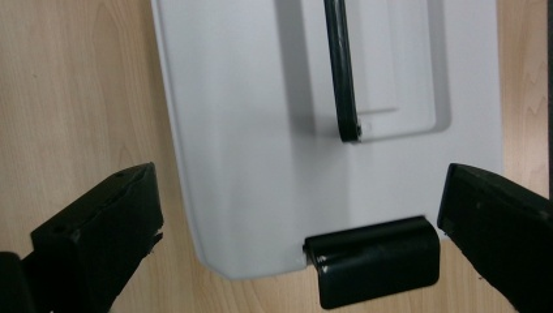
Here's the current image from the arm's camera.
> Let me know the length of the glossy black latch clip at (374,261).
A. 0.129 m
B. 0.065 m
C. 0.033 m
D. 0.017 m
B. 0.065 m
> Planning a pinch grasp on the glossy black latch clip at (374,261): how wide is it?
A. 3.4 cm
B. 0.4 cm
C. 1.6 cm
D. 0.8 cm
A. 3.4 cm
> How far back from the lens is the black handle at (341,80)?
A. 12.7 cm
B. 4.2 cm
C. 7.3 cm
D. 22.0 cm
A. 12.7 cm
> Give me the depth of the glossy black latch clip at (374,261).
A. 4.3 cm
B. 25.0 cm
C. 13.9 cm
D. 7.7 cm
C. 13.9 cm
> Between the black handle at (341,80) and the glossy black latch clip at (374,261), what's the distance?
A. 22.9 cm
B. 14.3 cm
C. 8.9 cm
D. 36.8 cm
C. 8.9 cm
